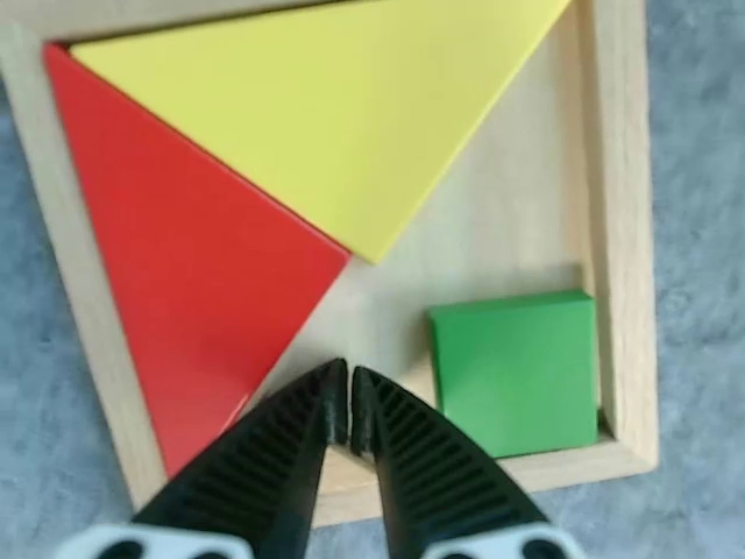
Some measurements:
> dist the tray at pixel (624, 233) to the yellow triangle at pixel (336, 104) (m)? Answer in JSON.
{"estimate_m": 0.064}
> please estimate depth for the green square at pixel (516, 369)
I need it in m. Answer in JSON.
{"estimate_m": 0.114}
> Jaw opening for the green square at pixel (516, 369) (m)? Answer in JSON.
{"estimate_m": 0.036}
